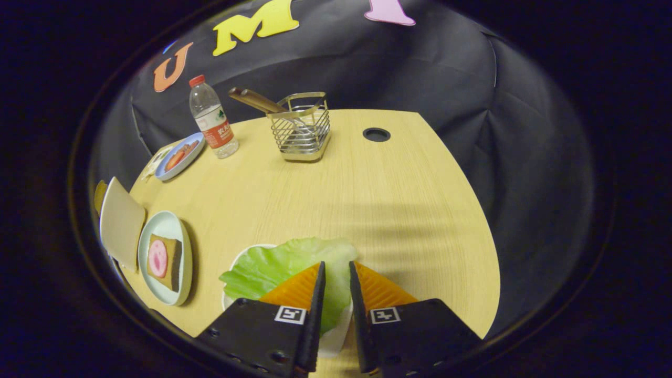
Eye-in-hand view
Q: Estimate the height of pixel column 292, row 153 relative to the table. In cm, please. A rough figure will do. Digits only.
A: 2
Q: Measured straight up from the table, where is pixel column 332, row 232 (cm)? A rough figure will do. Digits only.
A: 0
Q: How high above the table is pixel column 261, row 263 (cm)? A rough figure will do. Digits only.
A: 2
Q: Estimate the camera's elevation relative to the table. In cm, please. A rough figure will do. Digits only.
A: 18
